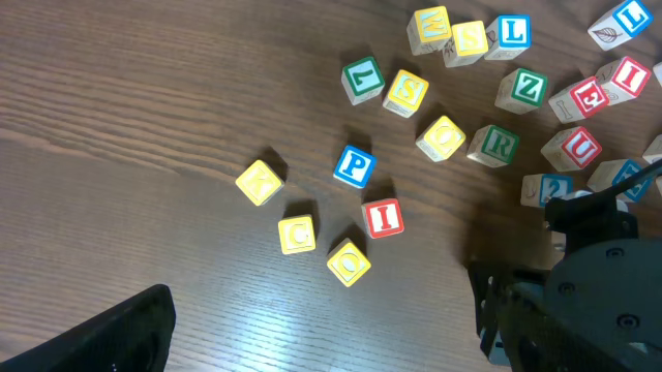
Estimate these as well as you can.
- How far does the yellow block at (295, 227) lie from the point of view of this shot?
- approximately 29.6 cm
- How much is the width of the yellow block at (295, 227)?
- approximately 2.9 cm
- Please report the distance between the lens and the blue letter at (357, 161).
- approximately 29.9 cm
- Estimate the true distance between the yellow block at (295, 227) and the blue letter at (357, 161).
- approximately 8.0 cm
